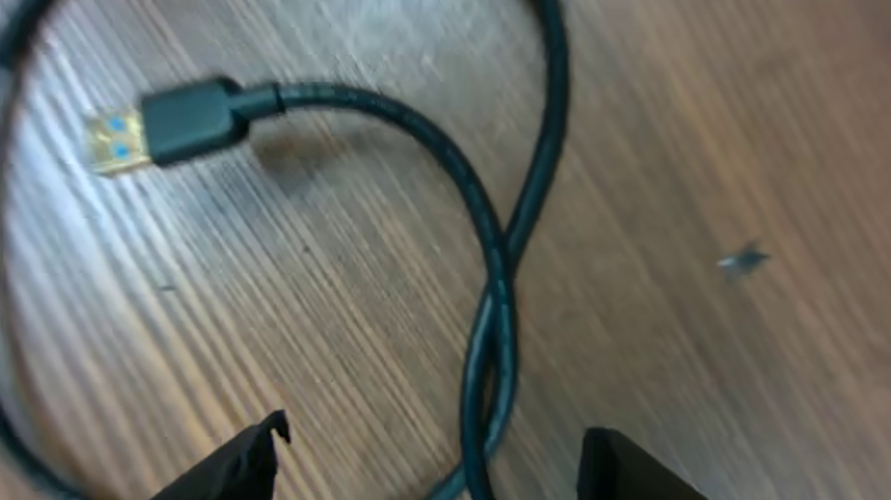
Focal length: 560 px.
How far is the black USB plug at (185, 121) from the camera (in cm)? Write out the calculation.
Physical size ≈ 4.1 cm
Edges: (90, 149), (279, 95)
Size in pixels = sqrt((279 - 90)^2 + (149 - 95)^2) = 197 px
Depth = focal length * physical size / size in pixels = 560 * 4.1 / 197 = 11.7 cm
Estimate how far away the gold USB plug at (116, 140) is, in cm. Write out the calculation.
Physical size ≈ 1.2 cm
Edges: (111, 114), (122, 171)
Size in pixels = sqrt((122 - 111)^2 + (171 - 114)^2) = 58 px
Depth = focal length * physical size / size in pixels = 560 * 1.2 / 58 = 11.6 cm
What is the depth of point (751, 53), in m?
0.126
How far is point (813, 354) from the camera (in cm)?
13.3
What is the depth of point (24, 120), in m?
0.147
